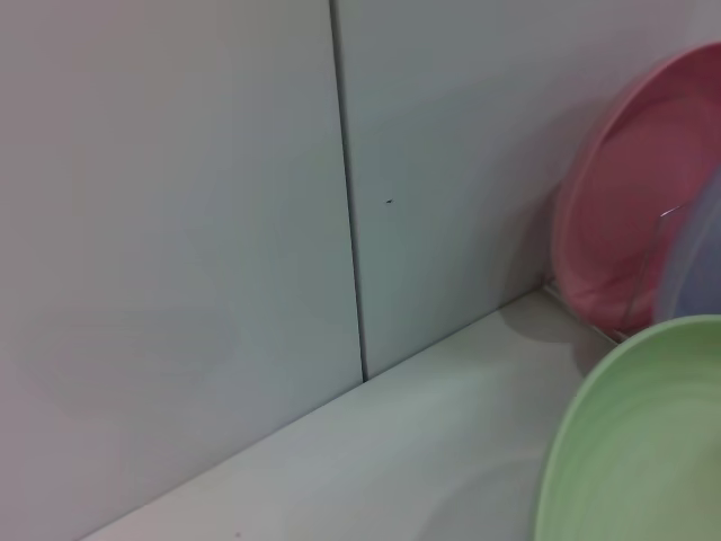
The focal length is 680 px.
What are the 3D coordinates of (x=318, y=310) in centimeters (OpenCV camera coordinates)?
(-2.2, 2.3, 42.5)

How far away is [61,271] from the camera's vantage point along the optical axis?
31.5cm

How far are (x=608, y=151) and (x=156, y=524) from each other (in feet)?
1.191

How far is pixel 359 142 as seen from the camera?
1.241ft

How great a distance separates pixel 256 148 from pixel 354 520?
8.64 inches

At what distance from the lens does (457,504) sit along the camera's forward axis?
404mm

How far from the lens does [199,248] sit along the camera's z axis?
0.352m

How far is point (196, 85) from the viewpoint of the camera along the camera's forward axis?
0.310m

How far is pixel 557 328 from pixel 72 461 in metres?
0.338

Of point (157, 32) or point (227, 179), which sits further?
point (227, 179)

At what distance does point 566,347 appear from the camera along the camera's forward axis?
19.54 inches

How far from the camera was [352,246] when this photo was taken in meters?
0.421

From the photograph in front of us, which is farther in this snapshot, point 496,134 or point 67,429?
point 496,134

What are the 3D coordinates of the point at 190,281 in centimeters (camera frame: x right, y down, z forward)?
(-8.4, 0.4, 35.8)

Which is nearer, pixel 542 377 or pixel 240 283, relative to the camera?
pixel 240 283

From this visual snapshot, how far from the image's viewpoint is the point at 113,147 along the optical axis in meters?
0.301

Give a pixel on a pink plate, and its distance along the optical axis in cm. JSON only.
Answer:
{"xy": [632, 204], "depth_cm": 47.9}

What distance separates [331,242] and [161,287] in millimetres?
104
